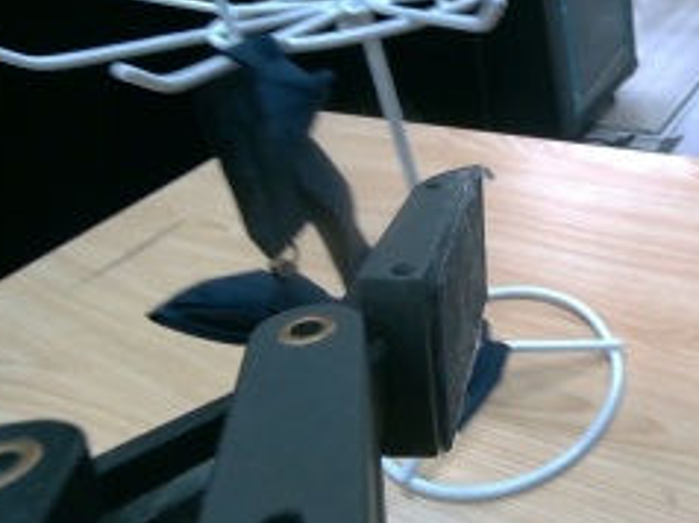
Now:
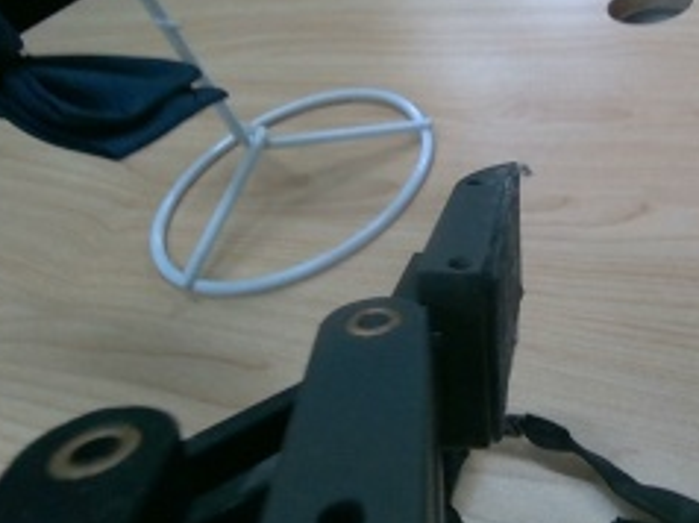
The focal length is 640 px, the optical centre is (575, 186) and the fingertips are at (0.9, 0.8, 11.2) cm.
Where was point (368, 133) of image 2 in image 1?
[561, 347]
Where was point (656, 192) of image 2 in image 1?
out of view
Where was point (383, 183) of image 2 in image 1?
[576, 399]
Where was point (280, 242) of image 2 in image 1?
[483, 446]
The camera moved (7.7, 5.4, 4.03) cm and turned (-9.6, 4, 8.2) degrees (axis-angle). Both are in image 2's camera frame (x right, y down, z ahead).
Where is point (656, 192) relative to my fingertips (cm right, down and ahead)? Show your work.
In image 1: out of view, so can't triangulate
Depth by eye ~ 25.4 cm
Right of the camera = (x - centre x) * depth / focal length = (656 - 575) * 25.4 / 640 = 3.2 cm
Down from the camera = (y - centre y) * depth / focal length = (192 - 186) * 25.4 / 640 = 0.2 cm
From the fingertips = (right, down, depth) - fingertips = (3.2, 0.2, 25.4) - (0.9, 0.8, 11.2) = (2.3, -0.6, 14.2) cm
Would closing now pinch that exact spot? no
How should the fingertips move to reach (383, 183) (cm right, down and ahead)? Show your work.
In image 1: (576, 399)
Lens distortion: small
Without the rotation = (576, 399) rotated by (9.6, -4, -8.2) degrees = (554, 287)
Disparity in x = 554 - 383 = 171 px
Pixels from centre = 554 - 575 = -21 px
Depth = (focal length * move right - pixels from centre * move ahead) / disparity = (640 * 7.7 - (-21) * 4.03) / 171 = (4928 - (-84.63)) / 171 = 5012.63 / 171 = 29.3 cm
Right of the camera = (x - centre x) * depth / focal length = (383 - 575) * 29.3 / 640 = -8.8 cm
Down from the camera = (y - centre y) * depth / focal length = (183 - 186) * 29.3 / 640 = -0.1 cm
From the fingertips = (right, down, depth) - fingertips = (-8.8, -0.1, 29.3) - (0.9, 0.8, 11.2) = (-9.7, -0.9, 18.1) cm
Would closing now pinch that exact spot? no
